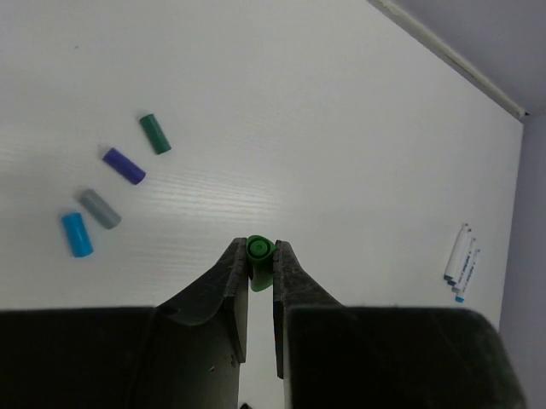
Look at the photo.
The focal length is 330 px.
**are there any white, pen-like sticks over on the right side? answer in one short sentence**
yes, there are some white pen-like sticks on the right.

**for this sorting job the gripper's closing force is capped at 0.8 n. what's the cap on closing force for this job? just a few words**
0.8 n

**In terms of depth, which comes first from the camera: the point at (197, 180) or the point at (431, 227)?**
The point at (197, 180).

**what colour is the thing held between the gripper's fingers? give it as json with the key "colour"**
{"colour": "green"}

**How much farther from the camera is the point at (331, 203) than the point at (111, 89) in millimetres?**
Approximately 144 mm.

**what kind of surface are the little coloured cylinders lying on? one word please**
table

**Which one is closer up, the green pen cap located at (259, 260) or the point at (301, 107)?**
The green pen cap located at (259, 260).

